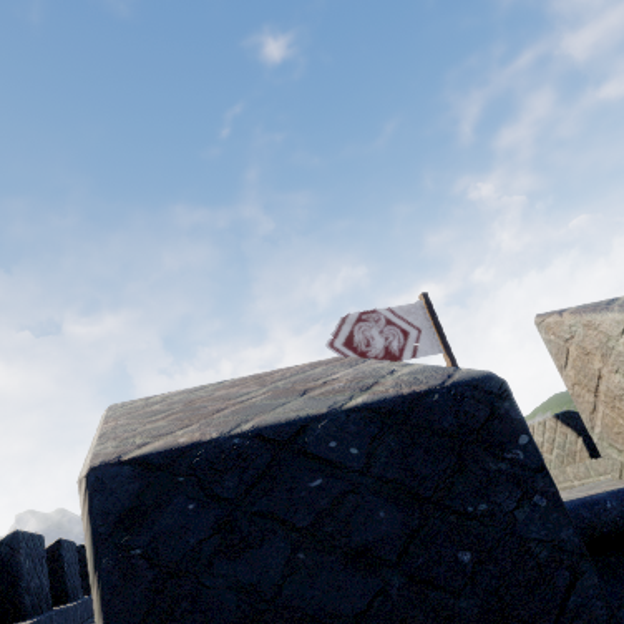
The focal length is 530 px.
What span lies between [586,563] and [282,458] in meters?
0.89

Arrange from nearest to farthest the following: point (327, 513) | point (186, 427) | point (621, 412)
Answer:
point (327, 513)
point (186, 427)
point (621, 412)

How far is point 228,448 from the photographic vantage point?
58.3 inches

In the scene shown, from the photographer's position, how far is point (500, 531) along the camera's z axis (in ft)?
5.15

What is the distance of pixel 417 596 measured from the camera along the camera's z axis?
4.71 ft

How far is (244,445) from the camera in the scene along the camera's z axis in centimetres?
150

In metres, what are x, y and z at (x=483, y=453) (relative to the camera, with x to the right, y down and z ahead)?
(0.49, 0.43, 1.66)

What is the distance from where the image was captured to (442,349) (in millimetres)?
13576

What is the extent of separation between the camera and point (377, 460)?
157 centimetres

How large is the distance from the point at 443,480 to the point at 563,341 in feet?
6.43

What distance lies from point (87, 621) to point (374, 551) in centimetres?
783

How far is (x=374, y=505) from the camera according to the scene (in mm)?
1514

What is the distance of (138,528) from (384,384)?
960 mm

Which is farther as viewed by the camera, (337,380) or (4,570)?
(4,570)

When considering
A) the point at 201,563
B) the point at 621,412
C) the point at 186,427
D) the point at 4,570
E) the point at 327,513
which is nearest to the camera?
the point at 201,563

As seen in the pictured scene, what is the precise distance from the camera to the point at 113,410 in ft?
7.75

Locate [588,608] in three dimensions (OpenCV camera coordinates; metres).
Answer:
(0.73, 0.81, 1.54)

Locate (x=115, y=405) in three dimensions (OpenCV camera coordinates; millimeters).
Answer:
(-997, 487, 2529)

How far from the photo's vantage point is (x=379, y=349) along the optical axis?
13062 millimetres

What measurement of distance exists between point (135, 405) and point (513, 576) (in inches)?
65.5

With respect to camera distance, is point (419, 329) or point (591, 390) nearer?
point (591, 390)

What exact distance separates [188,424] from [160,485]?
0.37 m

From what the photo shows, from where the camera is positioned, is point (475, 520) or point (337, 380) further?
point (337, 380)
